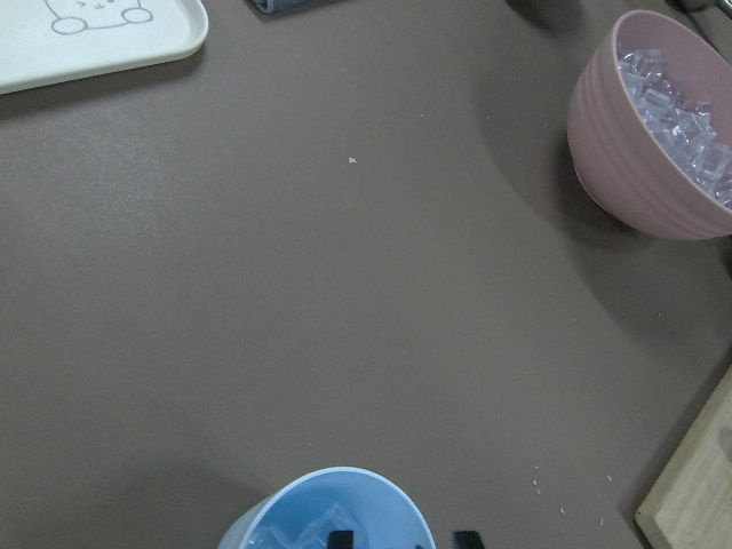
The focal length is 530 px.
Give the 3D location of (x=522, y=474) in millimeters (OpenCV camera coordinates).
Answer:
(95, 119, 323)

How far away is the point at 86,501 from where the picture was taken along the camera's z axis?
224mm

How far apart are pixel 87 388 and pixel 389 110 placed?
275 mm

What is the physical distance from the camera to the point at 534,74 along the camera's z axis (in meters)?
0.50

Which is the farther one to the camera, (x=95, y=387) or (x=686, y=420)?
(x=686, y=420)

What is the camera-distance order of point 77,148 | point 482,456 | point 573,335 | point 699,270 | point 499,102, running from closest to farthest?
point 77,148 → point 482,456 → point 573,335 → point 499,102 → point 699,270

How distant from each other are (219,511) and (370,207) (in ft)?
0.66

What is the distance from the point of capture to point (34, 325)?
0.24 m

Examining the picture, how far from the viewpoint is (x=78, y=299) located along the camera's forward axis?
25.3 centimetres

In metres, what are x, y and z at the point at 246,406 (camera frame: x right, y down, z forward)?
(-0.060, 0.065, 0.268)

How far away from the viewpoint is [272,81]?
35.9 centimetres

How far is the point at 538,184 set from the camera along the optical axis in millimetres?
439

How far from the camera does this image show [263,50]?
366mm

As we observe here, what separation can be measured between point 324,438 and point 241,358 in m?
0.06

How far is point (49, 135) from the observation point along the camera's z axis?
27.8cm

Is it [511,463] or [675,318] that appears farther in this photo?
[675,318]

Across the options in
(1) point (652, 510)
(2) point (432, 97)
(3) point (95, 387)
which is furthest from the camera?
(2) point (432, 97)

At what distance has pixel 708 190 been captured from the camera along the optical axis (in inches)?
17.21

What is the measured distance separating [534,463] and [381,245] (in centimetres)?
16.7

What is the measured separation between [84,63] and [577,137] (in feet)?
1.14

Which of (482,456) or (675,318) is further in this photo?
(675,318)

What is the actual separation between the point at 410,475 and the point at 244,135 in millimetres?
224

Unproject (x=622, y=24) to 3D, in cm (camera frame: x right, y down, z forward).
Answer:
(20.1, -19.9, 41.7)
